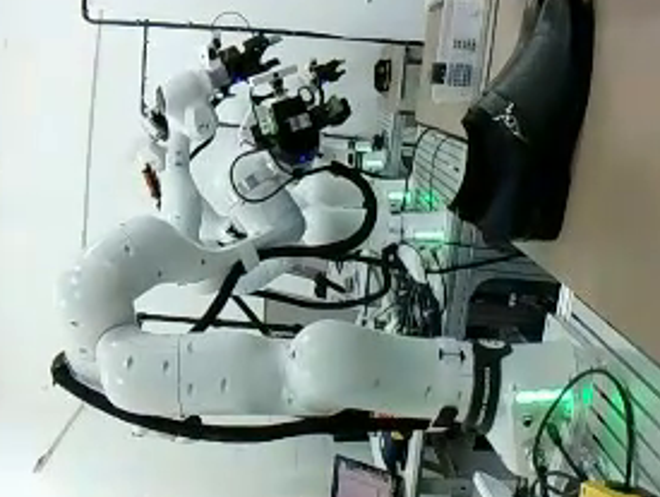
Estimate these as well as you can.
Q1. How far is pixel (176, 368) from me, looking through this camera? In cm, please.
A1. around 115.4 cm

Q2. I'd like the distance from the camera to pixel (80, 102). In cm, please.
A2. around 453.0 cm

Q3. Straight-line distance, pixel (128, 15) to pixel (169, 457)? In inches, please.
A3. around 94.6 in

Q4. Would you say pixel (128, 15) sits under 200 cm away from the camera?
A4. no

